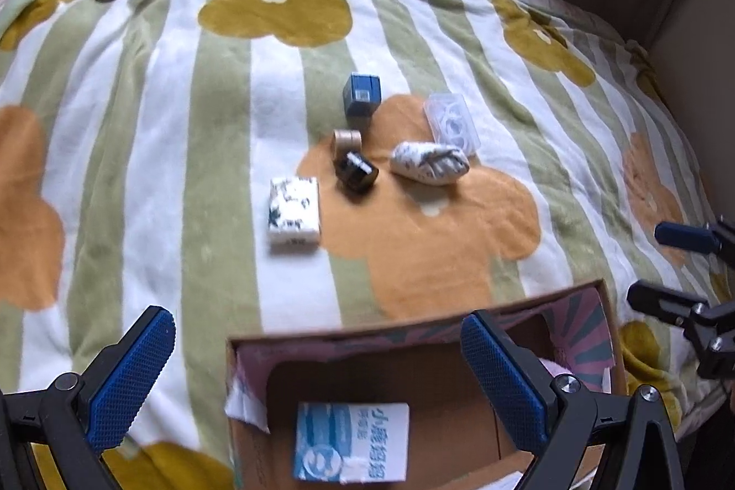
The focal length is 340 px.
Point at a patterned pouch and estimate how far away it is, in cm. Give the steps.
Location: (429, 162)
Edge pixels: (427, 185), (432, 142)
Size in pixels = √((432 − 427)² + (185 − 142)²) = 43 px
True size ≈ 4.5 cm
Depth = focal length × true size ÷ size in pixels = 340 × 4.5 ÷ 43 = 35.6 cm
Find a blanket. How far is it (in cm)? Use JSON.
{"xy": [125, 151], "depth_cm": 33.1}
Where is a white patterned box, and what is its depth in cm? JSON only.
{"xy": [294, 210], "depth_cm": 31.6}
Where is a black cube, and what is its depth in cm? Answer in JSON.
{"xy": [355, 172], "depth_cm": 34.4}
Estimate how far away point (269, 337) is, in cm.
18.8
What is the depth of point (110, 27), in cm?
36.3
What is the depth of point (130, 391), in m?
0.074
